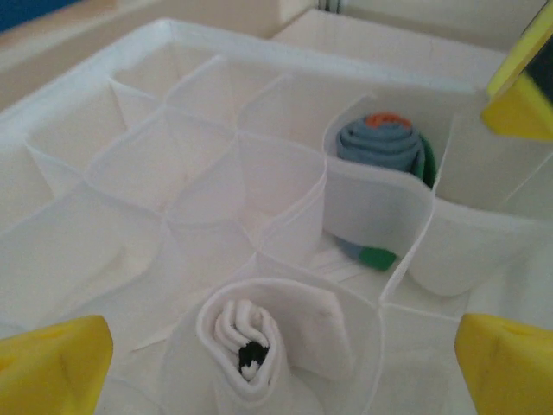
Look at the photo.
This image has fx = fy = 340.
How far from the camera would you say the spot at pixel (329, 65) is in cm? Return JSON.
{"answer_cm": 24.9}
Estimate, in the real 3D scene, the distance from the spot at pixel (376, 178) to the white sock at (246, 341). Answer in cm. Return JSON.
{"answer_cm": 11.6}
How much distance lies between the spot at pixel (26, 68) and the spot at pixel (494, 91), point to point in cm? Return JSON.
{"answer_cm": 32.9}
